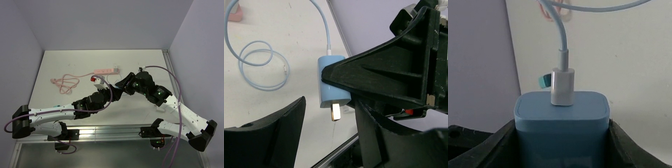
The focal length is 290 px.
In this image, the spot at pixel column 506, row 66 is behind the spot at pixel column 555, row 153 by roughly 68.9 centimetres.
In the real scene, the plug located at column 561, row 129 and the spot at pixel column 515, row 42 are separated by 69.7 centimetres, point to point.
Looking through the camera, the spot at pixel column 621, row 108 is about 48.1 centimetres away.
